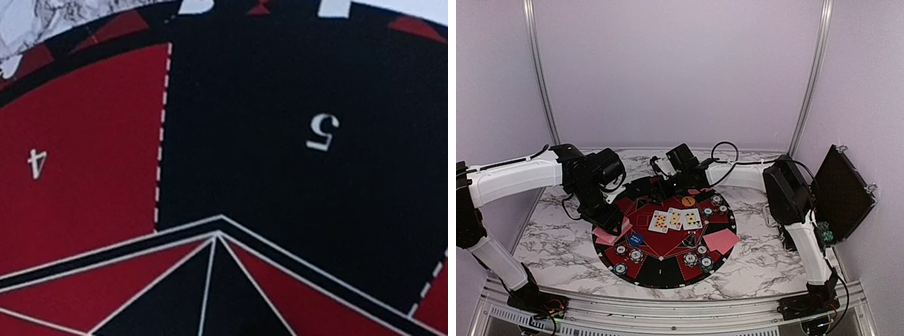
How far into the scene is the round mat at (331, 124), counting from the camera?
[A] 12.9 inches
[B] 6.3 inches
B
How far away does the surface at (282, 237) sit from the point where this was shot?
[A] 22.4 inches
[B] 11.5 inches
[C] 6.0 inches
C
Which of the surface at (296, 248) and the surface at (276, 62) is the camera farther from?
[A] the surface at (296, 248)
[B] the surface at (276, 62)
B
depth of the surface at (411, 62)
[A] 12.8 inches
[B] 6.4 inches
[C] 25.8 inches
B
